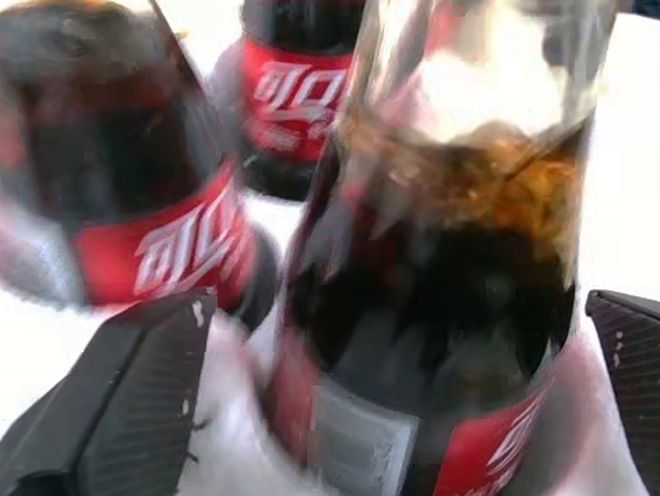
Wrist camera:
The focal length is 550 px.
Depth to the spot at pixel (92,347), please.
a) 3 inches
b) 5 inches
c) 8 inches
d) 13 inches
a
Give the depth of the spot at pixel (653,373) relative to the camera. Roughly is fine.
3 inches
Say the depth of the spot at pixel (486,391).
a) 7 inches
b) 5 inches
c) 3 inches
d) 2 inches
c
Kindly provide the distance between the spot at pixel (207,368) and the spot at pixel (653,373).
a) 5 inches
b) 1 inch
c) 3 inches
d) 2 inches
c
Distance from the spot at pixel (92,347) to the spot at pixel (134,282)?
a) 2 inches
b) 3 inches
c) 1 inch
c
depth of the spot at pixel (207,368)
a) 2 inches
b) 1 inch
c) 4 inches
c
